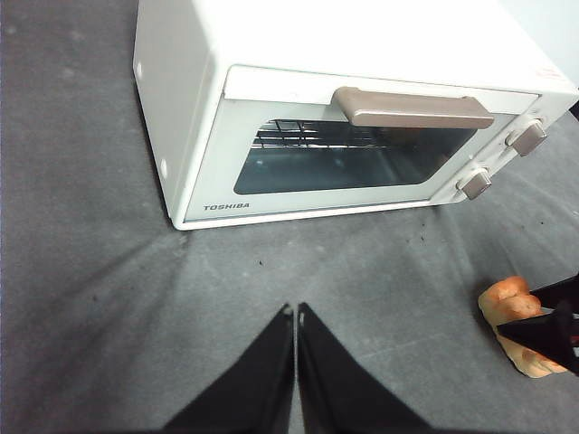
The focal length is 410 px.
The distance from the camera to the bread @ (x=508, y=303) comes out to 43.6 centimetres.
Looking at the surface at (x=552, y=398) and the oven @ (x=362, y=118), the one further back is the surface at (x=552, y=398).
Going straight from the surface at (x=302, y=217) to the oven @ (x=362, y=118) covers 16.7 centimetres.
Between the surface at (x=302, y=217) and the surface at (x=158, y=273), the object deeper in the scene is the surface at (x=302, y=217).
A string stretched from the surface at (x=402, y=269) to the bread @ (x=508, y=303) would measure 11.3 centimetres.
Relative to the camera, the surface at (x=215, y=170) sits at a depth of 29.9 centimetres.
